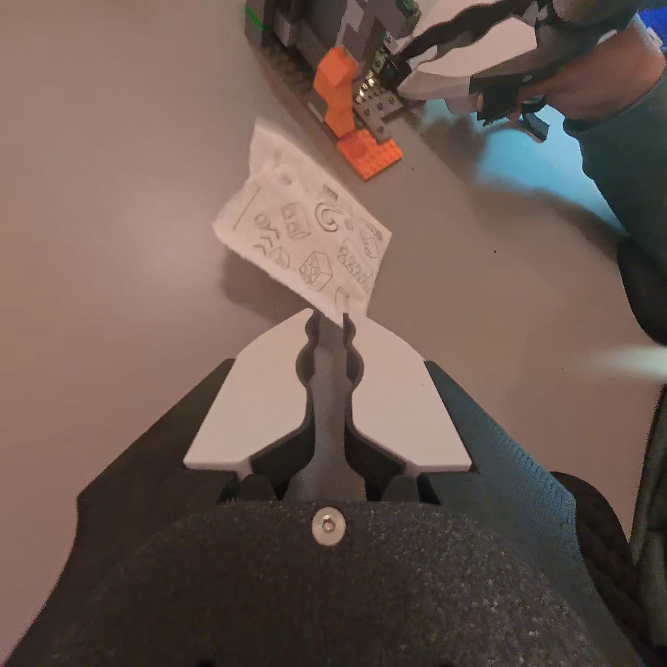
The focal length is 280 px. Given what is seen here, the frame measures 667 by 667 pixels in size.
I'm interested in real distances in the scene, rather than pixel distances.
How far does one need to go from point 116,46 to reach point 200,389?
211 millimetres

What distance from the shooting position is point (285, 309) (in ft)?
0.526

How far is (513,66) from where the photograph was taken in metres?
0.190

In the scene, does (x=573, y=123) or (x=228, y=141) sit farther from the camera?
(x=573, y=123)

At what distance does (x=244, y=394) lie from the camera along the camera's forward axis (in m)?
0.080

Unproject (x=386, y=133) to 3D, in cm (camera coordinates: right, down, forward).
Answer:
(4.1, -15.2, 21.4)

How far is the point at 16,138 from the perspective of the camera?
13.0 cm

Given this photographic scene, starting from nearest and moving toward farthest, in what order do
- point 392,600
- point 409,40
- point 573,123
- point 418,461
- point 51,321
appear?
1. point 392,600
2. point 418,461
3. point 51,321
4. point 409,40
5. point 573,123

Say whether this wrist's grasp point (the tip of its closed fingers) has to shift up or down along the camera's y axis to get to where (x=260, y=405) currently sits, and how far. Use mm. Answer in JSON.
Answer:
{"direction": "down", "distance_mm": 29}

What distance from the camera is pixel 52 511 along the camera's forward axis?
107 millimetres

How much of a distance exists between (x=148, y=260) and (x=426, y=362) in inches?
5.49

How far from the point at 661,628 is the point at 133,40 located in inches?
19.56

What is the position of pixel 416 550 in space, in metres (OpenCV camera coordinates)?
(0.014, 0.036, 0.046)

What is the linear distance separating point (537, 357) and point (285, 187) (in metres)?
0.231

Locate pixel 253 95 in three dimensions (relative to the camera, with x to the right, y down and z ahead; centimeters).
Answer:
(-5.3, -15.8, 18.5)

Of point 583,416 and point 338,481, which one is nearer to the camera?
point 338,481

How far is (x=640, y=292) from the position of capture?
29.6 centimetres

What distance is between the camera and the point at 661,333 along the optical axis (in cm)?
29.6

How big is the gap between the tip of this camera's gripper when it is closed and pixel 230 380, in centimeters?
7.0

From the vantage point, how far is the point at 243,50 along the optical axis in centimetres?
19.0

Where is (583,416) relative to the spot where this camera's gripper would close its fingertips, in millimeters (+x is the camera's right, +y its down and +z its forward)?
(209, 78, 89)

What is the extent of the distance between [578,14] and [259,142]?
21.6cm

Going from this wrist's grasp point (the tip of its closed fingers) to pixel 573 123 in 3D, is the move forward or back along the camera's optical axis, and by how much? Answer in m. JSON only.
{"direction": "forward", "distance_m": 0.131}

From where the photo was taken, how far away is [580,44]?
178 millimetres

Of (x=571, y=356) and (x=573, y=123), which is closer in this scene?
(x=571, y=356)

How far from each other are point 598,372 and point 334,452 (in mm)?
262

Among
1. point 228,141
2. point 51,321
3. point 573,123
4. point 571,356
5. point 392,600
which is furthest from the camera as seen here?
point 573,123
